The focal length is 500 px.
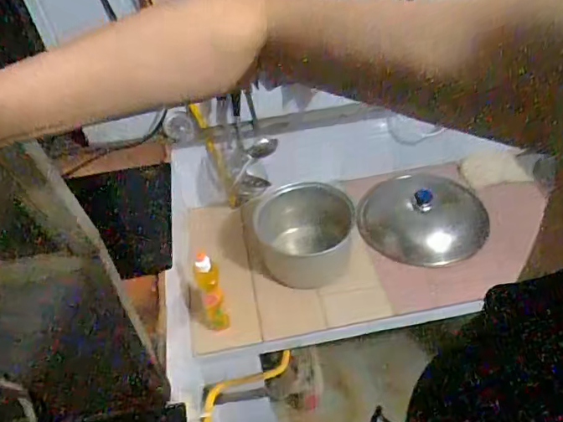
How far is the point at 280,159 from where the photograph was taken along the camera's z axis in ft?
4.04

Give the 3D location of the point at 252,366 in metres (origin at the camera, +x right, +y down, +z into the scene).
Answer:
(-0.066, 0.354, 1.136)

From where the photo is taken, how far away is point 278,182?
1277mm

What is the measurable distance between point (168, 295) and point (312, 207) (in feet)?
1.30

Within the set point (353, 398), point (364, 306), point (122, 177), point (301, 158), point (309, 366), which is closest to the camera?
point (122, 177)

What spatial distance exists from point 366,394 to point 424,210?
75.1 cm

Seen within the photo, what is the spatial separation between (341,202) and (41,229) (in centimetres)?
82.6

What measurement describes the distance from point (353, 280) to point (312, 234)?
0.489 feet

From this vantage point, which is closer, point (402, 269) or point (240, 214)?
point (402, 269)

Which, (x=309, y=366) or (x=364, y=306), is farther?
(x=309, y=366)

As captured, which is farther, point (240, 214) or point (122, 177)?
point (240, 214)

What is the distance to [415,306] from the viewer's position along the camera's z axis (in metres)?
1.12

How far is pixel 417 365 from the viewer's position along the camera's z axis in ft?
5.50

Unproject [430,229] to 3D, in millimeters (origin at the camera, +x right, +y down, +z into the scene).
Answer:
(360, 44, 1209)

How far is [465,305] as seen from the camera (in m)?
1.12

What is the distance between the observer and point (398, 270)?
1184 mm

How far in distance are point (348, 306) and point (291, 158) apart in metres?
0.39

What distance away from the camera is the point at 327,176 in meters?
1.33

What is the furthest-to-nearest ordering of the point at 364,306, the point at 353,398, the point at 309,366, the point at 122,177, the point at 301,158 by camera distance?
the point at 353,398 → the point at 309,366 → the point at 301,158 → the point at 364,306 → the point at 122,177

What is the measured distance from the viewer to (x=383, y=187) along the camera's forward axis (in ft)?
4.10

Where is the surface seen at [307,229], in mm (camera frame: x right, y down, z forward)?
(64, 46, 1220)

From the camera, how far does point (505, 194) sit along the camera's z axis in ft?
3.96

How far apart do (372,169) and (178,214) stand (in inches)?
20.85
